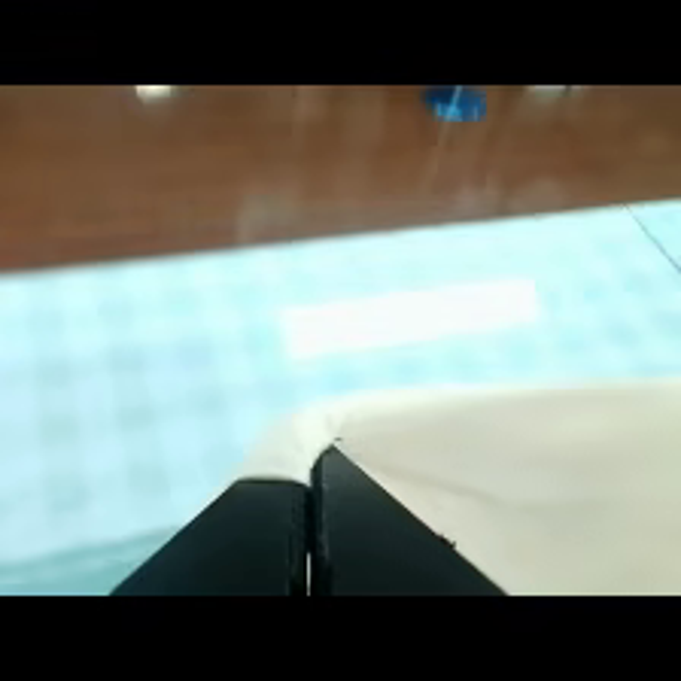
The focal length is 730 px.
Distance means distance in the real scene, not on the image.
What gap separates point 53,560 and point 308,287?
0.444 meters

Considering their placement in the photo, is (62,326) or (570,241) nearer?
(62,326)

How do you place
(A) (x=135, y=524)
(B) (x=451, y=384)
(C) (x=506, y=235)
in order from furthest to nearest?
(C) (x=506, y=235)
(B) (x=451, y=384)
(A) (x=135, y=524)

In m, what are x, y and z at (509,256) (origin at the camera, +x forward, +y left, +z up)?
(1.025, -0.269, 0.134)

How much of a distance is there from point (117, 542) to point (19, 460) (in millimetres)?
131

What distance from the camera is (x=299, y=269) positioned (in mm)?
944

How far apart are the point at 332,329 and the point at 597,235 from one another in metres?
0.472

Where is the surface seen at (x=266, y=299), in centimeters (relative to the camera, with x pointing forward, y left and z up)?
(89.9, 6.3, 6.5)

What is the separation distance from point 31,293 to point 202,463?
0.988ft

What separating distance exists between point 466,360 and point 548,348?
118 millimetres

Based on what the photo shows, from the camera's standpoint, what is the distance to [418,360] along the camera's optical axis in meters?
0.875

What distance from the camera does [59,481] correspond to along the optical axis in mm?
702

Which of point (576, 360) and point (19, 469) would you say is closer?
point (19, 469)

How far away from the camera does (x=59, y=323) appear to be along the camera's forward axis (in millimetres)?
826

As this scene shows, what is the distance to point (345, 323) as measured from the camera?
2.931 ft

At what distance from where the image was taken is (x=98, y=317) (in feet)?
2.755

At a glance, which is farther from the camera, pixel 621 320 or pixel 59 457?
pixel 621 320

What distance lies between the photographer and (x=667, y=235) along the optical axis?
111.8cm

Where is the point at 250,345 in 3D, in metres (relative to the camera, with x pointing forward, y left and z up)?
(0.849, 0.077, 0.008)

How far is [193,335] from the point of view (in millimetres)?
844

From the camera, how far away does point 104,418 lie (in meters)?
0.755

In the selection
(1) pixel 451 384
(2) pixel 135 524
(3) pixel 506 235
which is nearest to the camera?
(2) pixel 135 524

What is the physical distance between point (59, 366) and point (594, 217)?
0.807m
